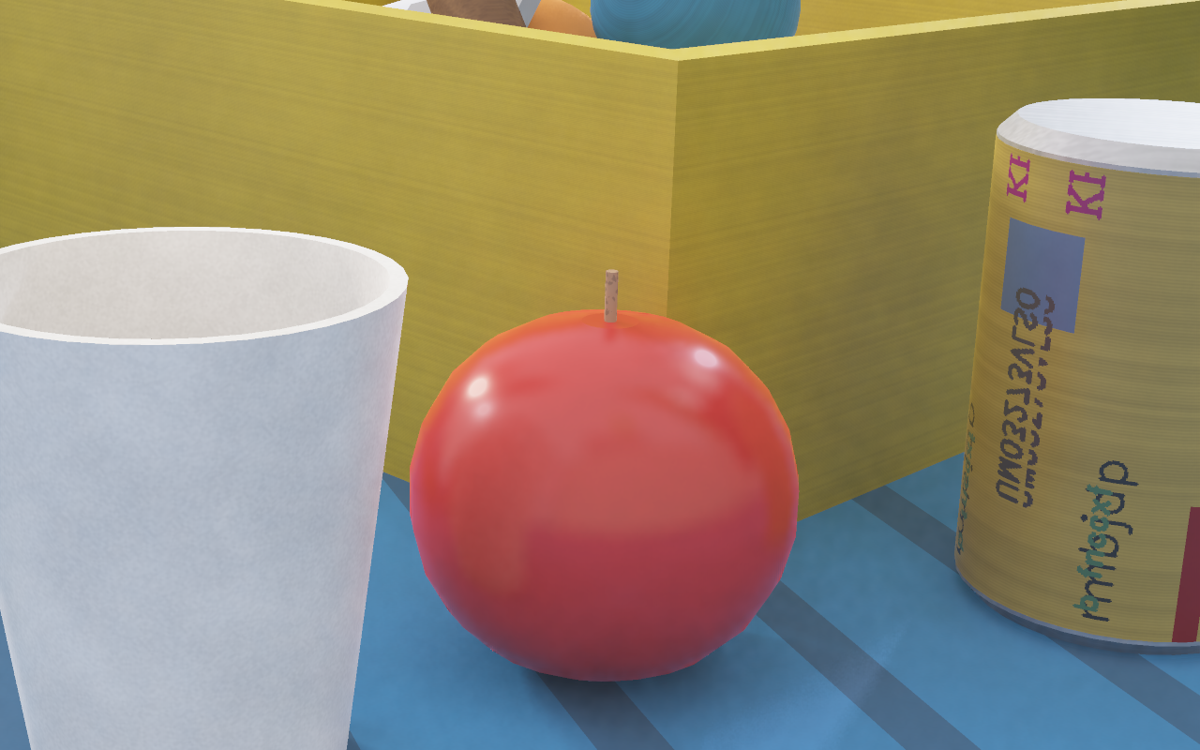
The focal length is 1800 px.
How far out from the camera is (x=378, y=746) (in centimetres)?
34.1

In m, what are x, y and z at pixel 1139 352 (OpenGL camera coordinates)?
(0.110, 0.004, -0.367)

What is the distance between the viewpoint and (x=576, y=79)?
0.404 metres

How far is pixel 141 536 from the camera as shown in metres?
0.280

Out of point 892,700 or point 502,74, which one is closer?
point 892,700

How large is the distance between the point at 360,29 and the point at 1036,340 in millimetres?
185

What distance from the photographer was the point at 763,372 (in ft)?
1.413

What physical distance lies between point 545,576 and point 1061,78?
0.249 metres

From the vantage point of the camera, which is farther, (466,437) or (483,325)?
(483,325)

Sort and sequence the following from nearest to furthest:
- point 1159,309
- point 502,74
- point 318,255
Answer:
point 318,255 < point 1159,309 < point 502,74

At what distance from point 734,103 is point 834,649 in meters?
0.121

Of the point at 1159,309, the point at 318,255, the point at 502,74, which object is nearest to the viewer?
the point at 318,255

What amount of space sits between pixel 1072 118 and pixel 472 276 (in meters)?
0.146

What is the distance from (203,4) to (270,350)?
0.815 feet

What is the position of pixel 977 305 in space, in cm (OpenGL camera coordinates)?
(10.4, 1.9, -49.7)

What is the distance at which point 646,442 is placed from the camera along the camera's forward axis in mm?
333

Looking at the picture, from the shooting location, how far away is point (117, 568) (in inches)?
11.11

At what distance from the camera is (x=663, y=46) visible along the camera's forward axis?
548mm

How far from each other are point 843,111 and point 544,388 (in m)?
0.131

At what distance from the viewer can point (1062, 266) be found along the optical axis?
0.372 m

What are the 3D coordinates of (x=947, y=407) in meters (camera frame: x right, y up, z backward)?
(0.096, -0.009, -0.498)

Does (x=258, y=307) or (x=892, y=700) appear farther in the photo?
(x=892, y=700)

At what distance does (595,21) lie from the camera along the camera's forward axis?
0.566 meters
